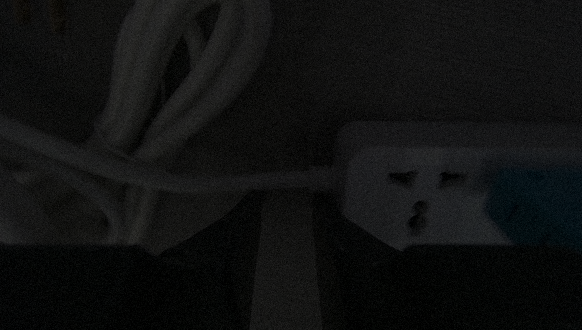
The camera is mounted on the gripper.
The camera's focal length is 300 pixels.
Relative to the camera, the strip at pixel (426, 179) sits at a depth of 12 cm.
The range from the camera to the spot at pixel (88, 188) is 13 cm.
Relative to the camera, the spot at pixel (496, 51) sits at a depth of 12 cm.
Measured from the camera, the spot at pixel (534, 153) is 11 cm away.
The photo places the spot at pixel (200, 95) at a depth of 12 cm.
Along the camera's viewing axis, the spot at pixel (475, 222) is 13 cm out.
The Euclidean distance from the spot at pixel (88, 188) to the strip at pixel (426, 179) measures 14 cm.
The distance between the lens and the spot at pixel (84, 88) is 13 cm.
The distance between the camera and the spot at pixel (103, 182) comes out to 14 cm.
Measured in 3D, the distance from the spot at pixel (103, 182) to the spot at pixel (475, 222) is 17 cm.
